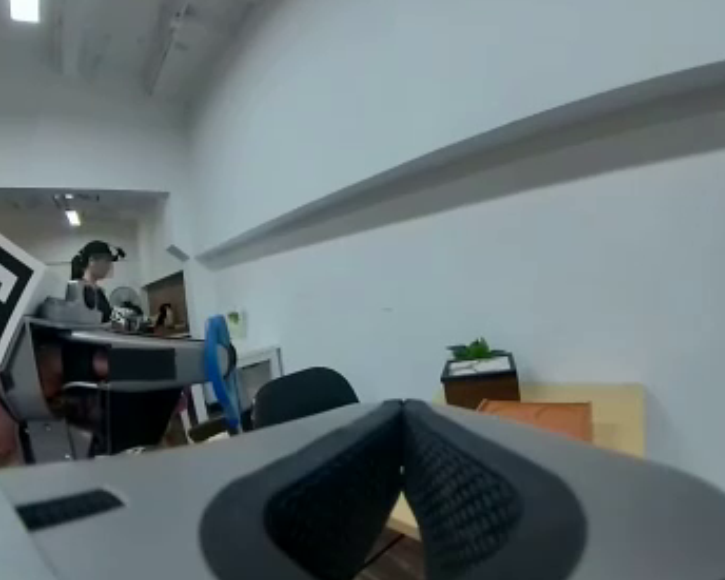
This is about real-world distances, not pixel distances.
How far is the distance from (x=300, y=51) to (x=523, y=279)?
1.620 meters

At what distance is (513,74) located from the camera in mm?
687

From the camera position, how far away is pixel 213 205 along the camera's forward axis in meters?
2.538

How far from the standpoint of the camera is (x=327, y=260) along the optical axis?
5.495ft

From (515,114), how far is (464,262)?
1.720 feet

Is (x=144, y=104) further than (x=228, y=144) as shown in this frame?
Yes

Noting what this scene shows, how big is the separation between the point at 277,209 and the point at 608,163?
1530mm

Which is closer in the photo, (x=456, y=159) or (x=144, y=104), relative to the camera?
(x=456, y=159)

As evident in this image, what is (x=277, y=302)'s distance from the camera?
2160 millimetres

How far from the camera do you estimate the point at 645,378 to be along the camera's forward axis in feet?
2.217

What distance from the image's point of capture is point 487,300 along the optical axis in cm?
102.2

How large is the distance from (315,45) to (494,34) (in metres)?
1.030

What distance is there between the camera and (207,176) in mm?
2672

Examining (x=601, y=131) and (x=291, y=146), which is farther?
(x=291, y=146)

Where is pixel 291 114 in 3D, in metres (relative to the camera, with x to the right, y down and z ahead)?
(-0.394, -0.913, 1.521)

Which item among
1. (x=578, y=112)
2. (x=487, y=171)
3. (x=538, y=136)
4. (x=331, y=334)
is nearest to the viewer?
(x=578, y=112)

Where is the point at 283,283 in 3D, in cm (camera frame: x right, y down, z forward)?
(-51.4, -3.6, 206.1)

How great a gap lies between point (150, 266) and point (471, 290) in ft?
19.741

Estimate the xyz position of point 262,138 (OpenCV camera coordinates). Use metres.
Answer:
(-0.634, -0.912, 1.787)

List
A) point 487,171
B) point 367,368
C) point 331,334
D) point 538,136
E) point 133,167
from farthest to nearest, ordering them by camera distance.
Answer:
1. point 133,167
2. point 331,334
3. point 367,368
4. point 487,171
5. point 538,136

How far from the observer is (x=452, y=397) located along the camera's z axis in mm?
870

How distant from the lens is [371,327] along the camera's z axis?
147.6cm

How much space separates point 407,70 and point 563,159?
61.9cm
